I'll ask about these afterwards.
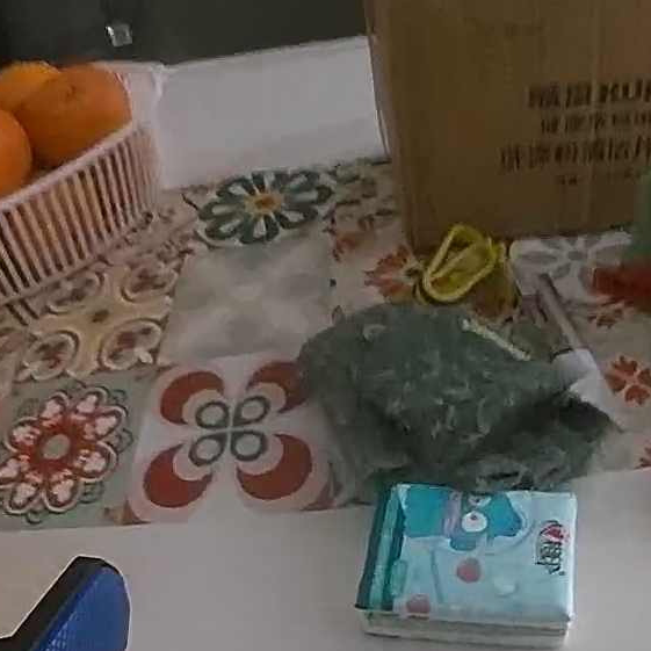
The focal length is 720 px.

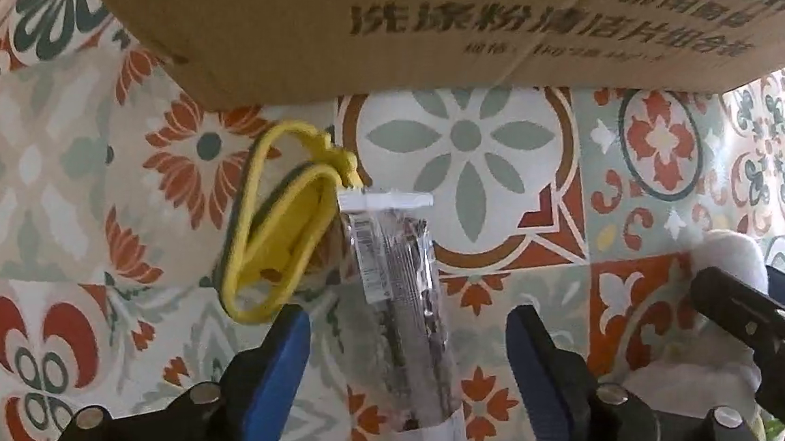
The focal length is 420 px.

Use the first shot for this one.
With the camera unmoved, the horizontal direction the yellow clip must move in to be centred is left.
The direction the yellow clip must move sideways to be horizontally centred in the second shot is right.
